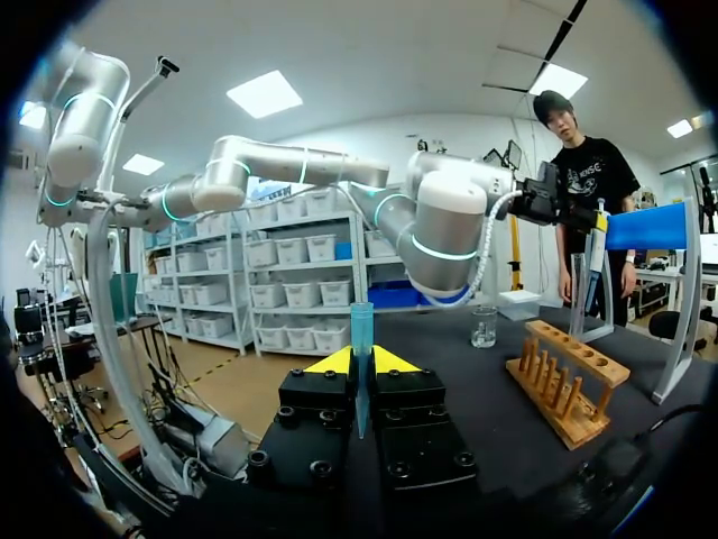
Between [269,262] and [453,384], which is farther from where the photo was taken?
[269,262]

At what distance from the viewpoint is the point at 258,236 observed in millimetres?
2594

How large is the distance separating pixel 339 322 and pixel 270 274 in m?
1.069

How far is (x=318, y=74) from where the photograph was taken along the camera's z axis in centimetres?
164.0

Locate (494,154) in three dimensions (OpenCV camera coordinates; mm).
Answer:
(1186, -982, 1758)

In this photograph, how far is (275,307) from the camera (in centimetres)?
216.3

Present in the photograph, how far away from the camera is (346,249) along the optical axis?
208.1 cm

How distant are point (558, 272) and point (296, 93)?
136.39 inches

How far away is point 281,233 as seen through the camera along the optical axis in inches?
103.54

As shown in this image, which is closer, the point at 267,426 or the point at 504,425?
the point at 504,425

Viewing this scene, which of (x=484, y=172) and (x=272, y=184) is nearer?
(x=484, y=172)

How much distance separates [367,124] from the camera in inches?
98.16

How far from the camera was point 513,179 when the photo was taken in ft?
1.041

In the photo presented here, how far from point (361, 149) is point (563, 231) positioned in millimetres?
2268

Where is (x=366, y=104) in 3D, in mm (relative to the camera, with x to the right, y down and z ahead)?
(27, -1735, 2201)

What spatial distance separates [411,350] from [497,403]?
0.882ft

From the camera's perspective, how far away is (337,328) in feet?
7.016
